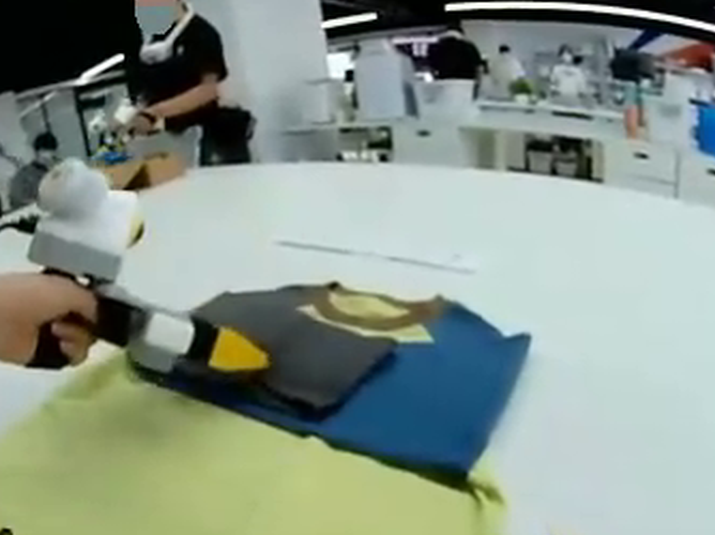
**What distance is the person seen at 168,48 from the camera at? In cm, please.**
137.2 centimeters

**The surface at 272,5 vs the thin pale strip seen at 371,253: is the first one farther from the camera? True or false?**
true

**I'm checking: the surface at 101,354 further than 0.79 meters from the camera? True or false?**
false

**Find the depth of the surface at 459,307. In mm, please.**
413 millimeters

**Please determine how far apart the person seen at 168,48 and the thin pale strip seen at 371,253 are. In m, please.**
1.282 meters

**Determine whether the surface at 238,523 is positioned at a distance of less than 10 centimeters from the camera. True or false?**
false

